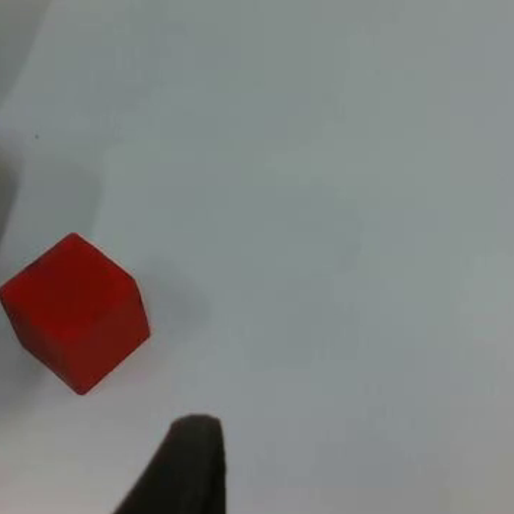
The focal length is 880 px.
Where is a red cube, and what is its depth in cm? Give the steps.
Pixel: (76, 311)
Opposite edges: (34, 262), (121, 362)
Apparent span = √((121 − 34)² + (362 − 262)²) = 133 px
True span ≈ 6.6 cm
Depth = focal length × true span ÷ apparent span = 880 × 6.6 ÷ 133 = 43.7 cm
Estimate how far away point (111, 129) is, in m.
0.561
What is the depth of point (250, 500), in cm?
40.0
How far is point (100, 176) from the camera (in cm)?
53.5
